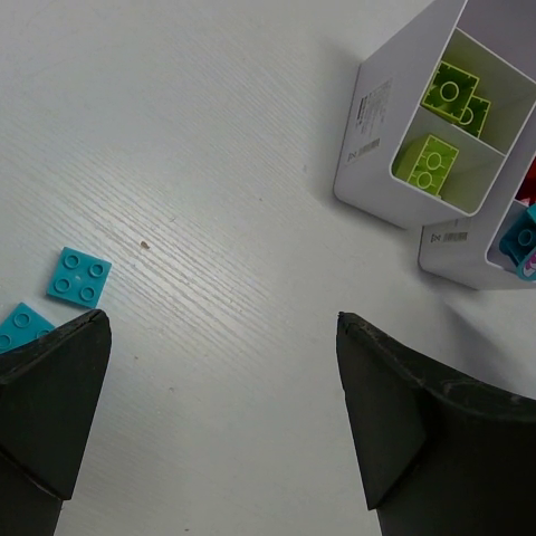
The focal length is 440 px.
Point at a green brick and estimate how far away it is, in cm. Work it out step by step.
Position in the image: (422, 164)
Endpoints: (413, 184), (436, 137)
Span in pixels = √((436 − 413)² + (184 − 137)²) = 52 px
Real span ≈ 3.9 cm
Distance = focal length × real span ÷ span in pixels = 440 × 3.9 ÷ 52 = 33.0 cm
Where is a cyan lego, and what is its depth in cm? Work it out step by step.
Position in the image: (78, 281)
Endpoints: (56, 270), (103, 287)
Span in pixels = √((103 − 56)² + (287 − 270)²) = 50 px
Real span ≈ 3.1 cm
Distance = focal length × real span ÷ span in pixels = 440 × 3.1 ÷ 50 = 27.3 cm
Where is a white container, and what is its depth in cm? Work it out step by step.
Position in the image: (507, 41)
Endpoints: (370, 57), (518, 136)
Span in pixels = √((518 − 370)² + (136 − 57)²) = 168 px
Real span ≈ 14.0 cm
Distance = focal length × real span ÷ span in pixels = 440 × 14.0 ÷ 168 = 36.7 cm
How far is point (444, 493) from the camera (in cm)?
7.2
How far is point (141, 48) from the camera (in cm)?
32.6
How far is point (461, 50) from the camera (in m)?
0.312
